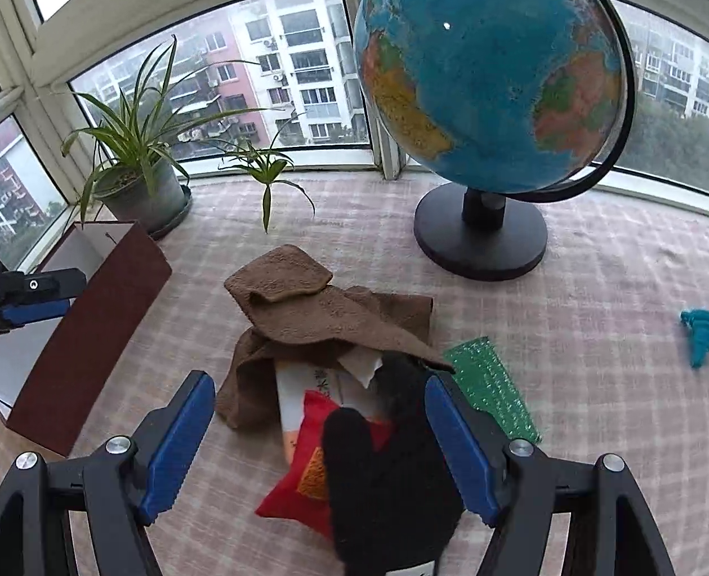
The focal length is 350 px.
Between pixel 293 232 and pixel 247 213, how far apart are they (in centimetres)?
9.9

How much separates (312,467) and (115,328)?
316mm

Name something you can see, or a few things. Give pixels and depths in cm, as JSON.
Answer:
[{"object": "checked cloth", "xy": [599, 288], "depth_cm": 33.2}]

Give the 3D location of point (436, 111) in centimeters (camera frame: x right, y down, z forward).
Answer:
(5.6, -11.5, 20.4)

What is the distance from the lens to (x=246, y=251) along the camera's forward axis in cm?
44.7

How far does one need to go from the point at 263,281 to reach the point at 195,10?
0.432 metres

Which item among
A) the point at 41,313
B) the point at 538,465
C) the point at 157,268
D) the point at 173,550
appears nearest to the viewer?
the point at 538,465

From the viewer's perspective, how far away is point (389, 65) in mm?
202

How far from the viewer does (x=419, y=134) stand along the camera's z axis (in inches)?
9.17

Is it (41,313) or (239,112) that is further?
(239,112)

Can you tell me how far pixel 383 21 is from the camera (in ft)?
0.610

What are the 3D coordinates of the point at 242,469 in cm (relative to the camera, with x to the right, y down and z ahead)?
(-9.6, 16.3, 26.9)

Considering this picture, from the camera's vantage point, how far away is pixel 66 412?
27.8cm

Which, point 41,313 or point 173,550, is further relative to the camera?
point 173,550

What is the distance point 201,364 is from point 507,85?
37.3 centimetres

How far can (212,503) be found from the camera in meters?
0.249

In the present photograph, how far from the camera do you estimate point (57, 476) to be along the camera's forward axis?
0.169 ft

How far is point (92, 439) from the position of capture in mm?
290
